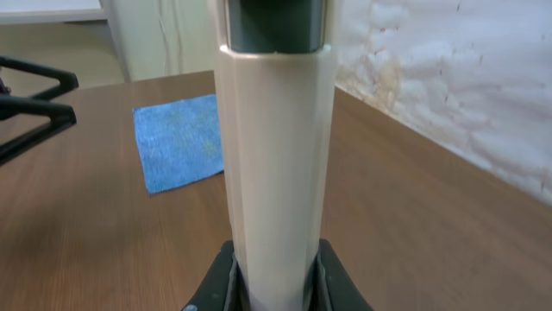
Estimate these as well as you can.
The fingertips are 7.6 inches off the tabletop.
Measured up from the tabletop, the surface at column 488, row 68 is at 5.7 inches.
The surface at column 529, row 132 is 3.1 inches above the tabletop.
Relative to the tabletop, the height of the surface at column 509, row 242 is 0.0 inches.
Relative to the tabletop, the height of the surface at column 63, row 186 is 0.0 inches.
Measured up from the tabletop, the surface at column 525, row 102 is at 4.5 inches.
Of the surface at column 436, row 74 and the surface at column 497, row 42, the surface at column 497, row 42 is higher.
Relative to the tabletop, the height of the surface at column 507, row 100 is 4.4 inches.
